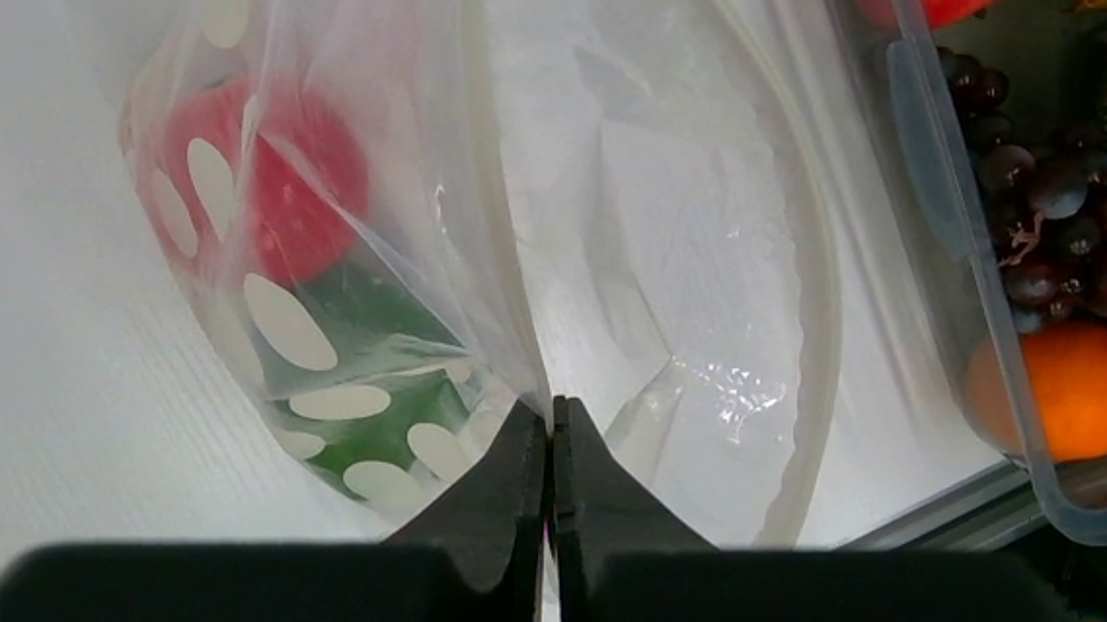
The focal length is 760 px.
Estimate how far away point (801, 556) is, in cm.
3.4
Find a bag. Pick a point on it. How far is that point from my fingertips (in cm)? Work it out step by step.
Where the fingertips would meet: pixel (556, 418), depth ≈ 14.9 cm
Bag: pixel (509, 145), depth ≈ 34.1 cm
Forward = object depth − fingertip depth = 34.1 − 14.9 = 19.2 cm
Right of the fingertips ≈ -2.4 cm
Down from the fingertips ≈ -9.7 cm
Total distance = √(forward² + right² + down²) = √(19.2² + (-2.4)² + (-9.7)²) = 21.6 cm
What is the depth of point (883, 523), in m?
0.429
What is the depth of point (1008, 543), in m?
0.447
